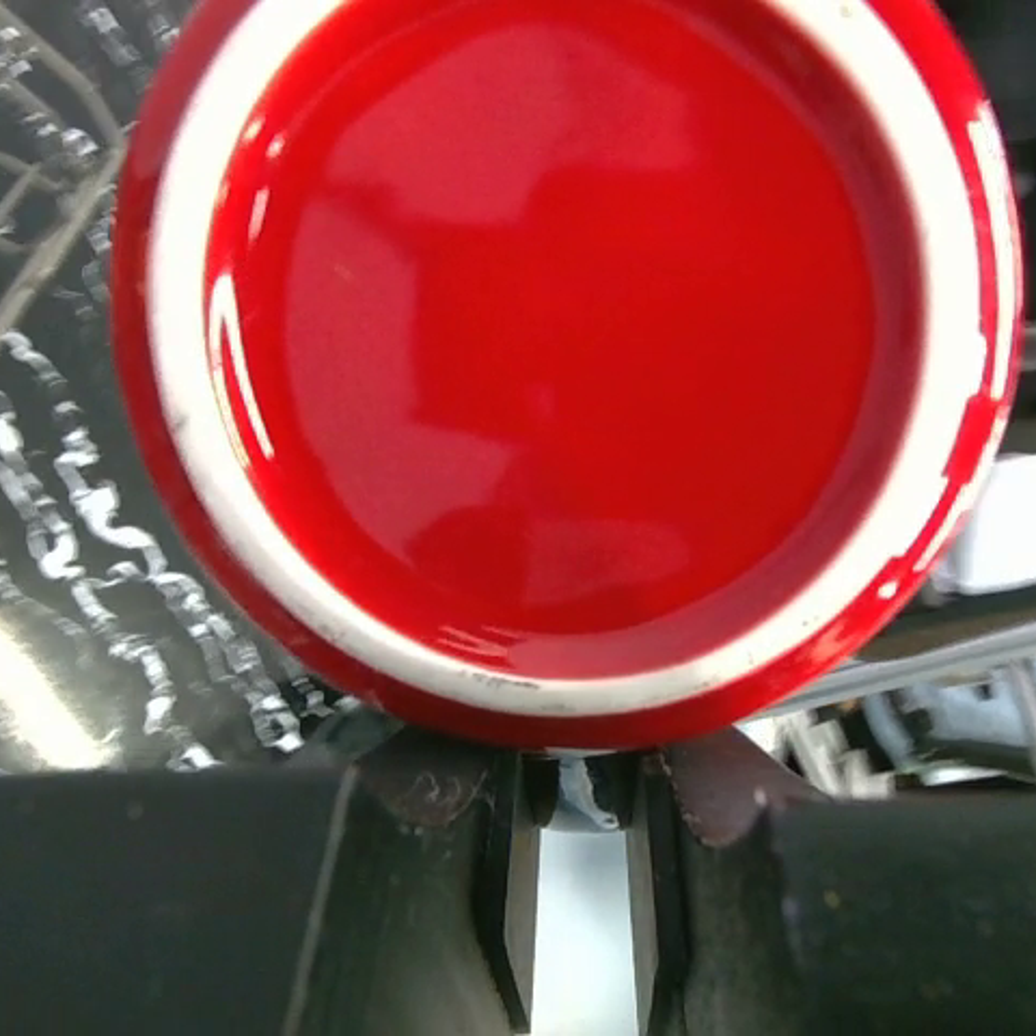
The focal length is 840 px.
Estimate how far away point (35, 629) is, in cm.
45.0
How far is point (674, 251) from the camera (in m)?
0.078
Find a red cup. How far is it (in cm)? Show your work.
Pixel: (566, 339)
Endpoints: (121, 374), (1013, 374)
Span in the image = 1013 − 121 = 892 px
True span ≈ 8.1 cm
Depth = focal length × true span / span in the image = 840 × 8.1 / 892 = 7.6 cm
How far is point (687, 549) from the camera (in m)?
0.081
